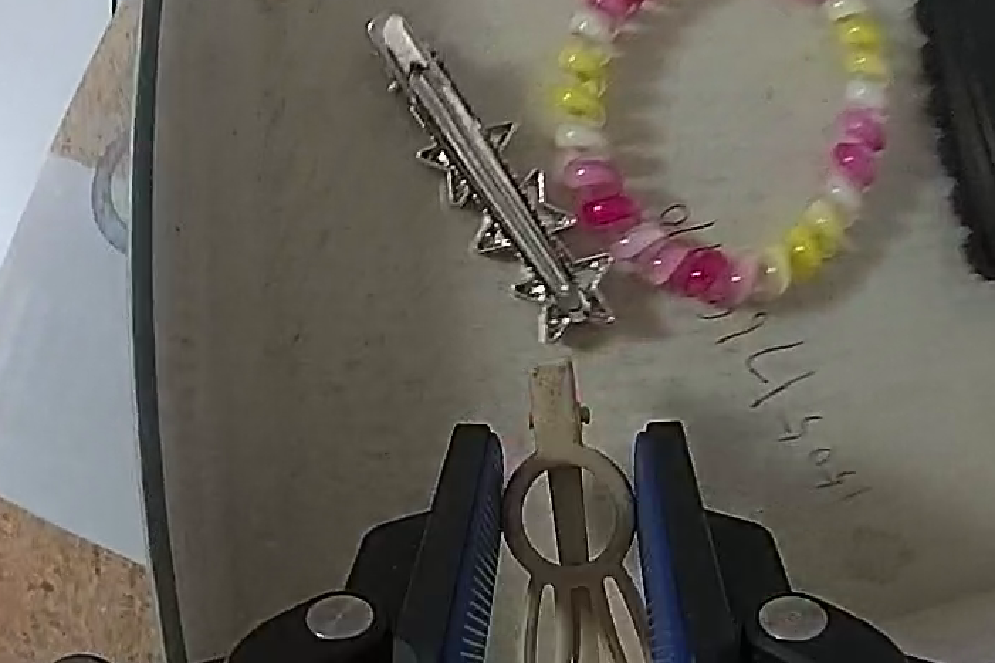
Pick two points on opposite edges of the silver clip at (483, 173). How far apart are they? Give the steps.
True size ~ 6.6 cm
Edges: (370, 21), (596, 325)
Size in pixels = sqrt((596 - 370)**2 + (325 - 21)**2) = 379 px
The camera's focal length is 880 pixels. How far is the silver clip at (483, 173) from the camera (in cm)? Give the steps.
Depth = focal length * true size / size in pixels = 880 * 6.6 / 379 = 15.3 cm
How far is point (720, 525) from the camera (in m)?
0.099
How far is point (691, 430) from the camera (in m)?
0.149
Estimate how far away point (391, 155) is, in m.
0.152
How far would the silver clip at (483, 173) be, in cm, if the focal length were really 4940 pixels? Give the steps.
Depth = focal length * true size / size in pixels = 4940 * 6.6 / 379 = 86.0 cm
